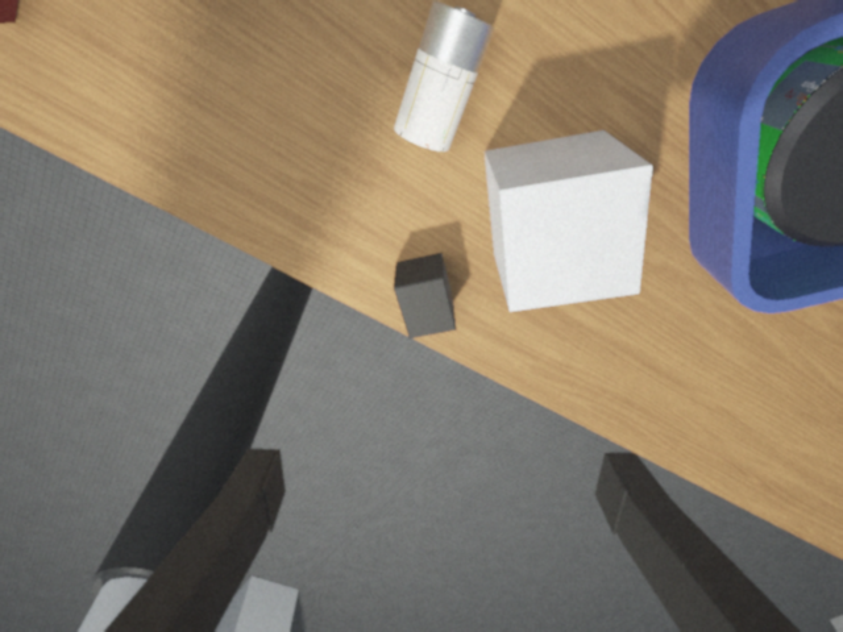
From the end effector fingertips to the block @ (424,295) it is 4.4 in.
Getting the TCP in line with pixel (572,59) takes 2.4 in right and 4.7 in up.
In the gripper's frame, pixel (163,21) sits relative to its pointing line, up or down, at 5.2 in up.
